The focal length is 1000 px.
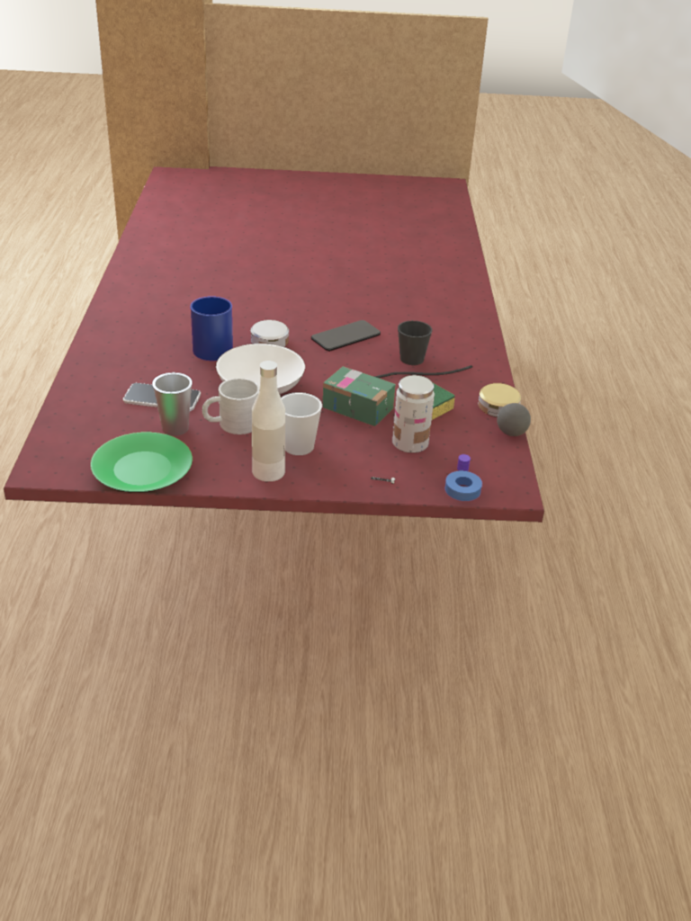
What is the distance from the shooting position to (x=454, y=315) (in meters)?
2.403

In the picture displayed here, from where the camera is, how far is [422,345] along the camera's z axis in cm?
217.0

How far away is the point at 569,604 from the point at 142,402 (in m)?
1.176

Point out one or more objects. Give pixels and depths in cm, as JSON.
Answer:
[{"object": "box", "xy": [358, 396], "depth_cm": 198.5}, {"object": "mug", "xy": [211, 327], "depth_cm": 213.2}]

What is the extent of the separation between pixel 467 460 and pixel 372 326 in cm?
56.7

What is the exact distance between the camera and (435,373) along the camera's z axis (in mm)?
2169

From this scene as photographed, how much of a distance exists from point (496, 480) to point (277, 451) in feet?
1.362

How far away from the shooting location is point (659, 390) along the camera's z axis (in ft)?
10.926

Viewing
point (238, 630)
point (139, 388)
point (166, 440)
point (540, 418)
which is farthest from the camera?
point (540, 418)

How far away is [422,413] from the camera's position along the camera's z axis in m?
1.877

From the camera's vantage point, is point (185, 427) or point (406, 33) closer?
point (185, 427)

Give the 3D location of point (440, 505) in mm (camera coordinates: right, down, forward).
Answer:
(172, 81, 1810)

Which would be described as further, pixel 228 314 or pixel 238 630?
pixel 238 630

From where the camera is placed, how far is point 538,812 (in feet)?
6.565

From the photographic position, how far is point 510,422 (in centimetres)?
195.6

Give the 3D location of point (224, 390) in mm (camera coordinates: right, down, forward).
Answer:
(-239, -138, 1970)

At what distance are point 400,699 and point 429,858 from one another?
0.388 metres

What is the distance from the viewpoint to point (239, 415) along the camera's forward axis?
1.935 meters
